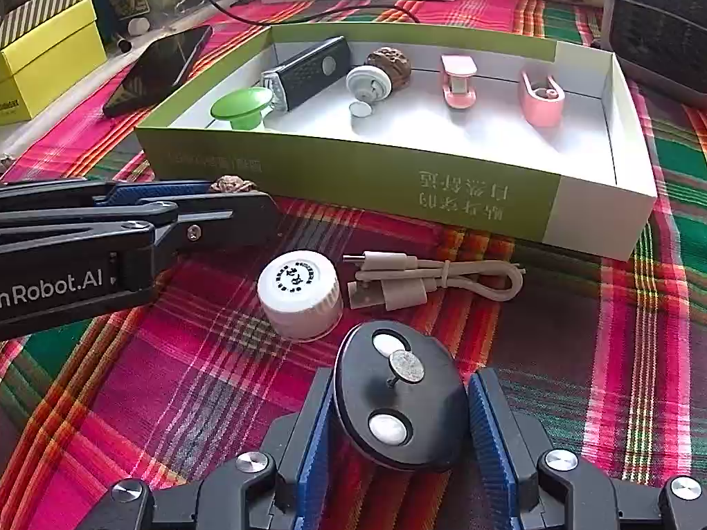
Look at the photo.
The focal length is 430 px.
Operator: Can the hand, opened 3.9 centimeters, get around the white bottle cap seen at (298, 286)?
Robot: Yep
Operator: how far is it the green-and-white box seen at (575, 185) to the white bottle cap seen at (298, 286)
Robot: Roughly 10.0 centimeters.
Operator: How much distance separates the camera from the green-and-white box seen at (575, 185)?
Robot: 13.7 centimeters.
Operator: Need to know the nearer one: the black oval remote seen at (401, 404) or the white bottle cap seen at (298, 286).
Robot: The black oval remote, by the look of it.
